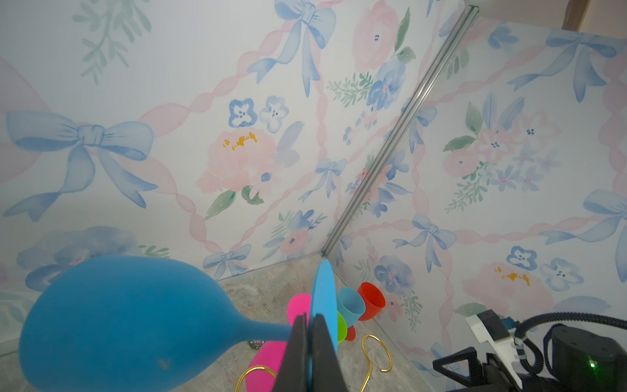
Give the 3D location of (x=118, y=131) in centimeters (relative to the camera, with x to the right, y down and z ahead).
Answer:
(-28.3, -9.5, 32.4)

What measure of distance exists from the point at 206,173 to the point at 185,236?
0.157 meters

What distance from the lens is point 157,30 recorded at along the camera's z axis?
11.48 inches

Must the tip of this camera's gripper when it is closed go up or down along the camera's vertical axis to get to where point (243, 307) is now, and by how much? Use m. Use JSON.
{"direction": "down", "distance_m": 0.233}

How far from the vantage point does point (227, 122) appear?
42.3cm

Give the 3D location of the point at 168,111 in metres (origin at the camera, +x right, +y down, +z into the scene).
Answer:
(-0.225, -0.132, 0.352)

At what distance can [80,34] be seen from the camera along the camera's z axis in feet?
0.826

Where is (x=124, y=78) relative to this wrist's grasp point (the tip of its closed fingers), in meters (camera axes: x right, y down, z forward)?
(-0.250, -0.205, 0.202)

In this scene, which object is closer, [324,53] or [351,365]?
[324,53]

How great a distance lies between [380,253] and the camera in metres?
0.878

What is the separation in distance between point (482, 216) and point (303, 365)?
2.587ft

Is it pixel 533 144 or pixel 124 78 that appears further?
pixel 533 144

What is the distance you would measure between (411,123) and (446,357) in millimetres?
670

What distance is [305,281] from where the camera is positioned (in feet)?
2.650

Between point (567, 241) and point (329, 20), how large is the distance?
0.745 m

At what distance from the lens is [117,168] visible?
349mm

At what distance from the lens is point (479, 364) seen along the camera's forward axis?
0.393m

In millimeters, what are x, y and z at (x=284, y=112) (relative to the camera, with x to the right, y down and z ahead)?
(-56, -182, 492)

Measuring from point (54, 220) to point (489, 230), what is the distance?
0.973 metres

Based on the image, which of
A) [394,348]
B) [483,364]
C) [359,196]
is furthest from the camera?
[359,196]

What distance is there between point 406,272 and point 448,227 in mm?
214

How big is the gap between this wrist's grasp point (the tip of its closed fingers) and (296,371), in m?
0.032

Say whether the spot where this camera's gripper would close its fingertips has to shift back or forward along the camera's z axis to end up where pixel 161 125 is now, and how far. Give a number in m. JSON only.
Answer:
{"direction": "forward", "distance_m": 0.261}

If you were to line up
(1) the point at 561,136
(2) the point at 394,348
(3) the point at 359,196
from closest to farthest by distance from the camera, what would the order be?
(1) the point at 561,136
(2) the point at 394,348
(3) the point at 359,196

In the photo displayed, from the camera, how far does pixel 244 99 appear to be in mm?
419

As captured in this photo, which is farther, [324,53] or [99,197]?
[324,53]

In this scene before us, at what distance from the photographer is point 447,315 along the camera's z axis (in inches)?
28.37
